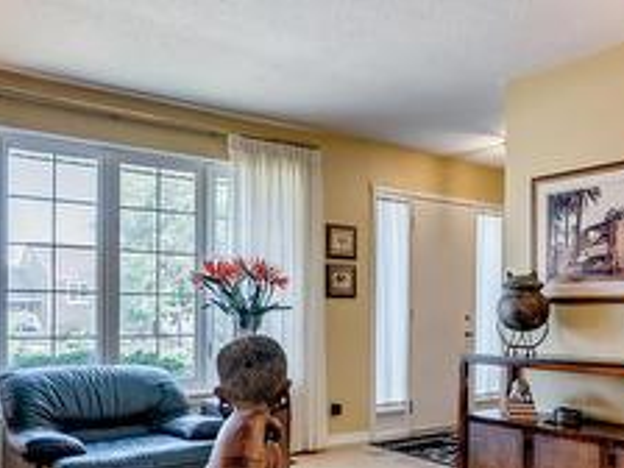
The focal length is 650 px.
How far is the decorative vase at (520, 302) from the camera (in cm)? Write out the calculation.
Opposite edges: (523, 273), (523, 332)
Real size ≈ 32.2 cm
Size in pixels = 332 − 273 = 59 px
Distance from the camera = focal length × real size ÷ size in pixels = 650 × 32.2 ÷ 59 = 354.7 cm
